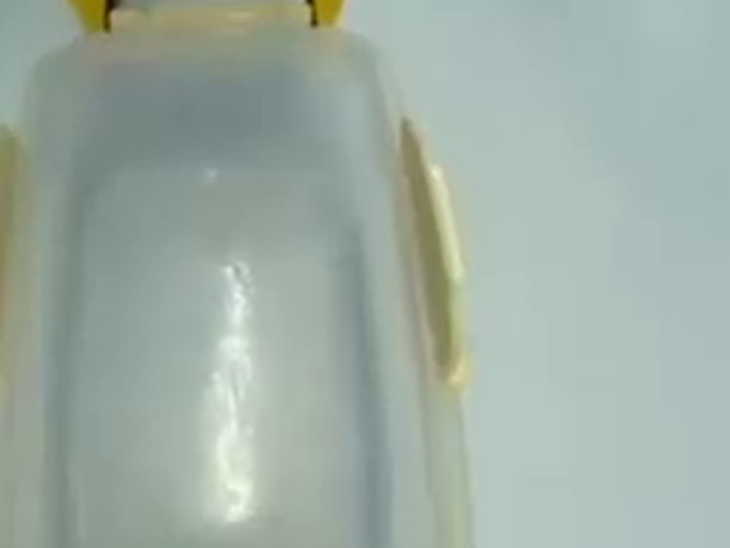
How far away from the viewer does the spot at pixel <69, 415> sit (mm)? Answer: ~160 mm.
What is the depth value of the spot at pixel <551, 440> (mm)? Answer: ~212 mm.
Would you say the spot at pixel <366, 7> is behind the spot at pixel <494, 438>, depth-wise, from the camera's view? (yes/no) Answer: Yes.
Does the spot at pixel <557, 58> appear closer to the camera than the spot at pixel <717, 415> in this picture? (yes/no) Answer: No.
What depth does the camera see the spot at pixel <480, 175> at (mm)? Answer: ~260 mm.
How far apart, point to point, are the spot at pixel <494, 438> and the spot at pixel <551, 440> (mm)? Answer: ~24 mm.
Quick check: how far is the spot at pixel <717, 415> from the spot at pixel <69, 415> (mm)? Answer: ~264 mm.
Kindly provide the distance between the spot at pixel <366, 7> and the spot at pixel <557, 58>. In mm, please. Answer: ~109 mm.
